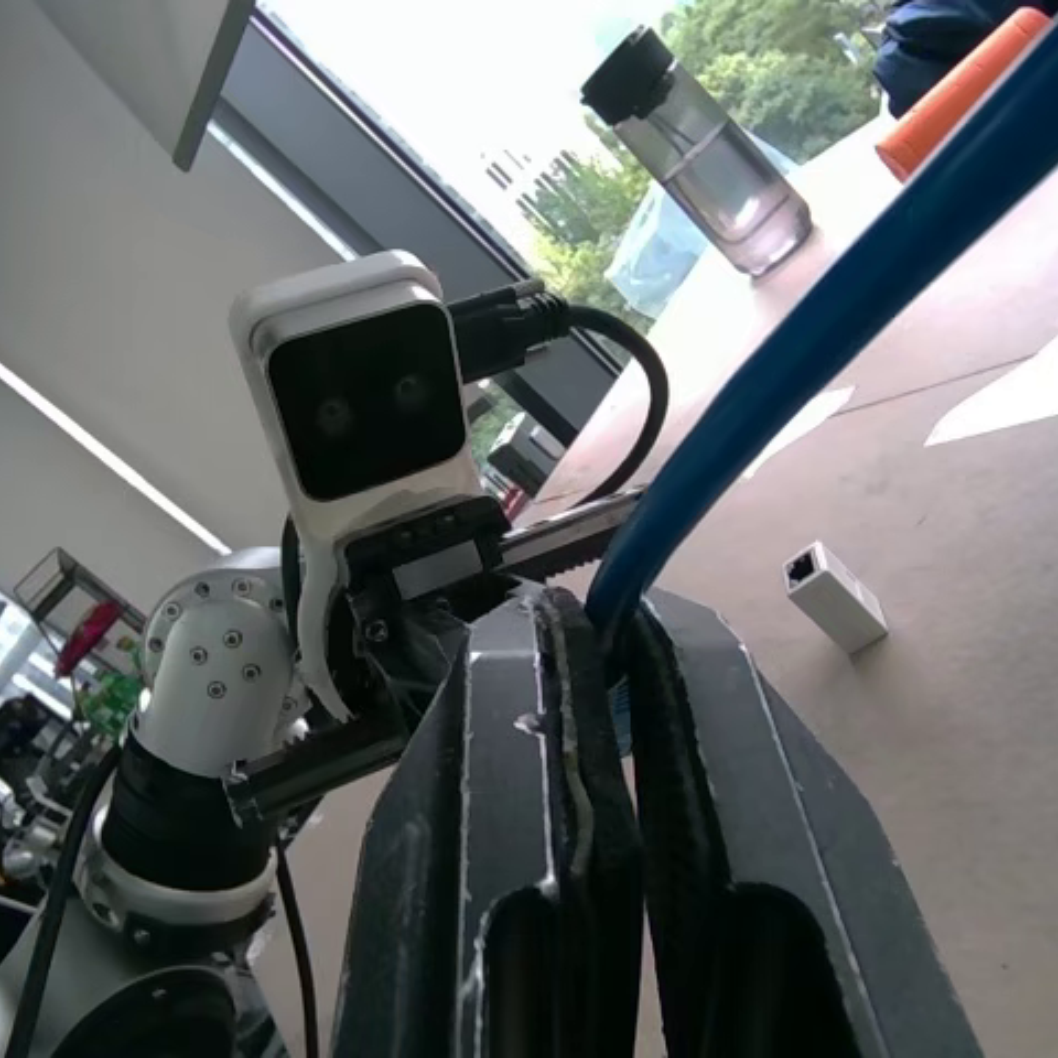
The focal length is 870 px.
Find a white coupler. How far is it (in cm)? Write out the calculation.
Location: (836, 598)
Opposite edges: (794, 558), (874, 642)
Size in the image = √((874 − 794)² + (642 − 558)²) = 116 px
Actual size ≈ 4.0 cm
Distance from the camera = focal length × actual size / size in the image = 870 × 4.0 / 116 = 30.0 cm
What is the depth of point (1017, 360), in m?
0.34
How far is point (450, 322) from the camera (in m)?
0.19
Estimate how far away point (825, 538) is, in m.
0.36
